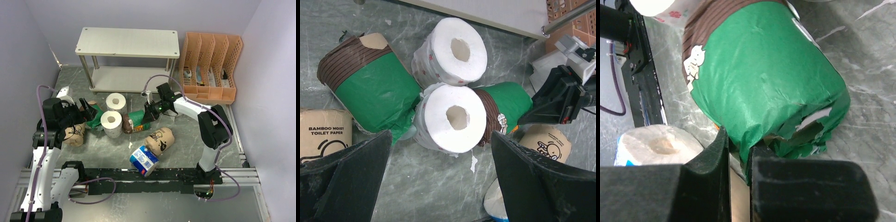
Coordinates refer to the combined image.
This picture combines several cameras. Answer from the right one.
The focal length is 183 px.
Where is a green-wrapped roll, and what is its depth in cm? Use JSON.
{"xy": [761, 79], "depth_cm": 11.1}
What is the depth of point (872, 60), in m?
0.163
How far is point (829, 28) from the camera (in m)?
0.182
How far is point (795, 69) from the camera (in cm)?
10.7
